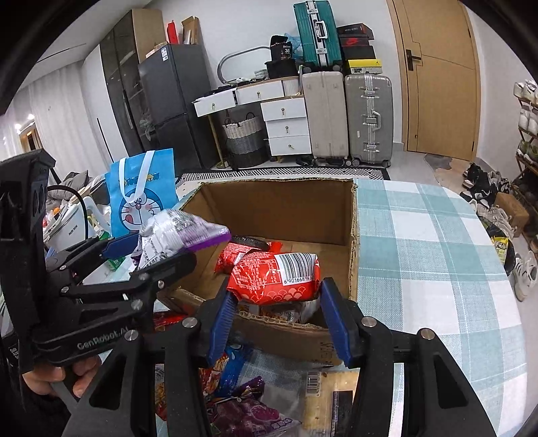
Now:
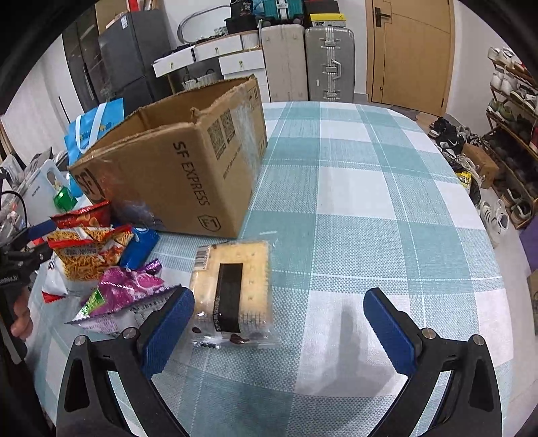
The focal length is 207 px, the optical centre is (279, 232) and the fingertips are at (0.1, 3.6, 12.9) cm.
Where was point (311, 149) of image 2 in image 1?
[390, 254]
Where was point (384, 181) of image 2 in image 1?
[452, 292]
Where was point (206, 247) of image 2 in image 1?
[317, 375]
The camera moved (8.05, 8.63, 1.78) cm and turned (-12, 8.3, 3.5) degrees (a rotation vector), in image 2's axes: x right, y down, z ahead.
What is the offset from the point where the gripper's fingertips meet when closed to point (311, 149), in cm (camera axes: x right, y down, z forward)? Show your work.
Same point in image 1: (390, 254)
Lens distortion: too large to triangulate
Depth ≈ 28.4 cm
Right of the camera ≈ 4.7 cm
Down from the camera ≈ -12.2 cm
Offset = (right, down, depth) - fingertips = (4.7, -12.2, 28.4) - (0.1, 3.6, 12.9) = (4.6, -15.8, 15.5) cm
Would closing now pinch that exact spot? no
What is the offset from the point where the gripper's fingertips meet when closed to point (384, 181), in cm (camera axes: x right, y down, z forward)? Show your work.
Same point in image 1: (452, 292)
Lens distortion: too large to triangulate
Depth ≈ 22.9 cm
Right of the camera ≈ 13.2 cm
Down from the camera ≈ -6.4 cm
Offset = (right, down, depth) - fingertips = (13.2, -6.4, 22.9) - (0.1, 3.6, 12.9) = (13.1, -10.0, 10.0) cm
Would closing now pinch that exact spot? no
